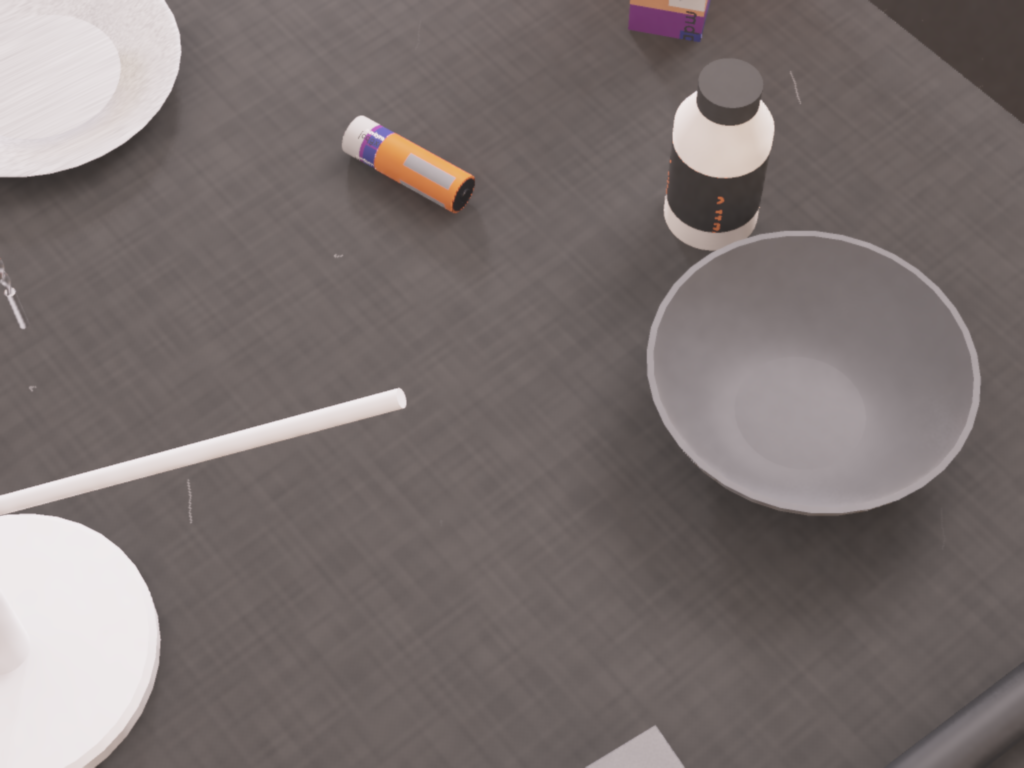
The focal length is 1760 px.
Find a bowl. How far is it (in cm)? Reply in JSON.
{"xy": [813, 372], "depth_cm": 84.5}
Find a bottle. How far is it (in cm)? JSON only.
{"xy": [719, 157], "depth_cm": 82.7}
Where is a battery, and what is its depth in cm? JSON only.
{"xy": [408, 164], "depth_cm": 89.2}
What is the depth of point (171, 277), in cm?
88.0
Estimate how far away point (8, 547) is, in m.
0.787
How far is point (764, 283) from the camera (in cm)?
84.7
